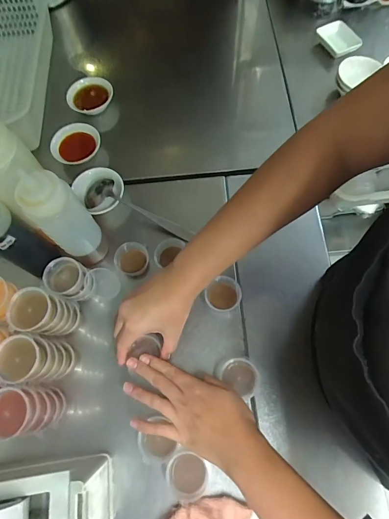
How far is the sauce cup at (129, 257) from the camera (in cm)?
51.4
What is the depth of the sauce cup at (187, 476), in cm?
40.8
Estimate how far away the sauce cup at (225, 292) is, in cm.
48.8
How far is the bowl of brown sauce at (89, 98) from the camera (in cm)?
64.5
